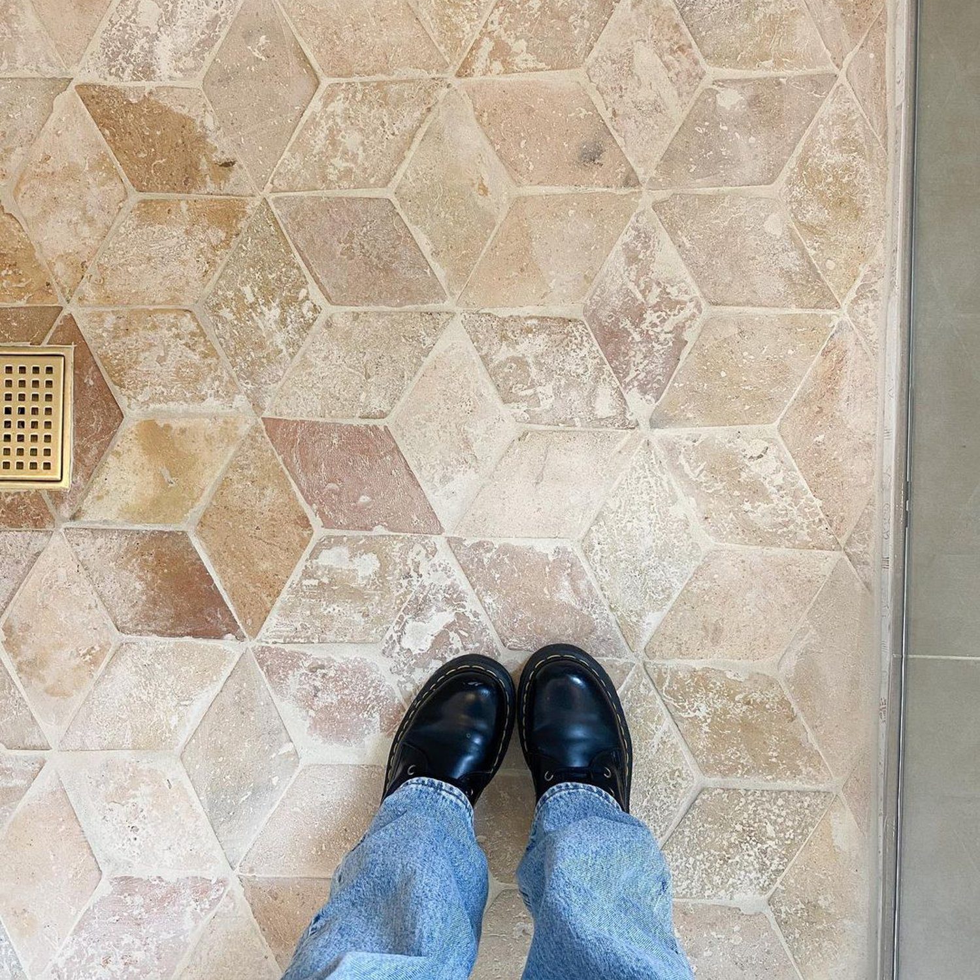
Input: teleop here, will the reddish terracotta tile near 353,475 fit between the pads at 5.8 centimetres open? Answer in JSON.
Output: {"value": false}
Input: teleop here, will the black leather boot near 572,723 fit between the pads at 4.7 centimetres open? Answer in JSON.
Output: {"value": false}
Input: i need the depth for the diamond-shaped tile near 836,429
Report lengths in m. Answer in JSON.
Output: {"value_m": 0.851}
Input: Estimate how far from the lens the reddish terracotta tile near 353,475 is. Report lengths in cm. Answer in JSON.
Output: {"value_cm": 85.8}
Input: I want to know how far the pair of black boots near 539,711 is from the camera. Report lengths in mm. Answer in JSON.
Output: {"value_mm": 837}
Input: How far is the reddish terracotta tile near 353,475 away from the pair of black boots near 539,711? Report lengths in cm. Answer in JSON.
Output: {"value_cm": 25.5}
